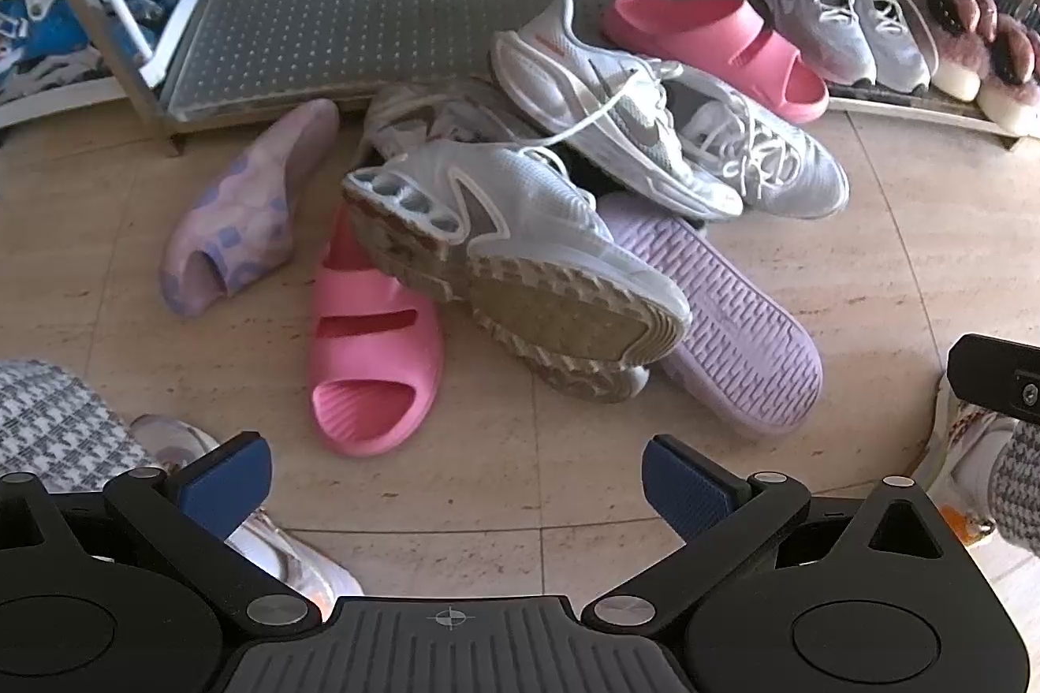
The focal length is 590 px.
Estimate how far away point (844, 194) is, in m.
0.47
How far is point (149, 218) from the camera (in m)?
0.59
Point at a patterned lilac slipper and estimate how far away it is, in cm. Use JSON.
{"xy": [240, 220], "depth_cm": 47.8}
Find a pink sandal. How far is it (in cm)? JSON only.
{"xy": [370, 361], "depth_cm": 45.6}
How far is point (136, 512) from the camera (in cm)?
7.7
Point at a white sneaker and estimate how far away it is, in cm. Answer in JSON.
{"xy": [515, 258], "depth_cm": 34.1}
